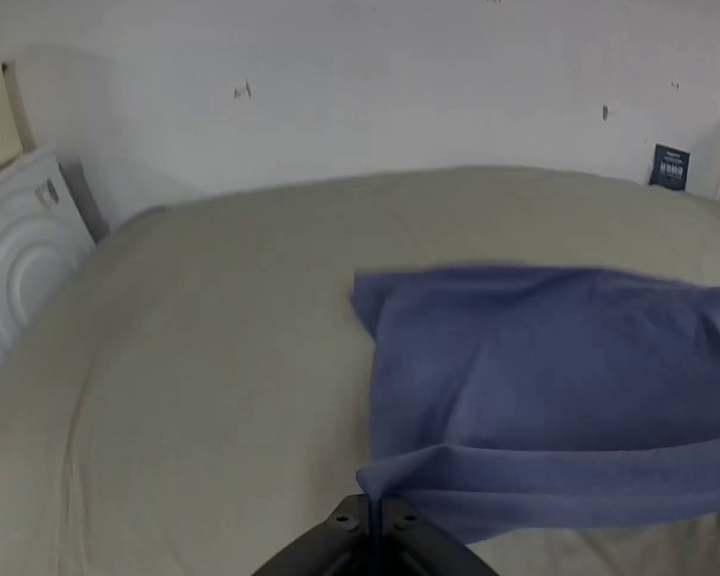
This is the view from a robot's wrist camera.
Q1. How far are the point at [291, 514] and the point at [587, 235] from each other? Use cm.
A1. About 56 cm, straight-line.

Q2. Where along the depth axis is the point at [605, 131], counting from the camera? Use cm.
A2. Roughly 76 cm.

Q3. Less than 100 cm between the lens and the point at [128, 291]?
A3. Yes

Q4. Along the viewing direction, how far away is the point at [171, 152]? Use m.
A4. 0.87 m from the camera.

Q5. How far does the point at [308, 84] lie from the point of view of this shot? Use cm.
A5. Approximately 77 cm.

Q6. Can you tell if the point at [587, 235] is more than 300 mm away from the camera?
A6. Yes

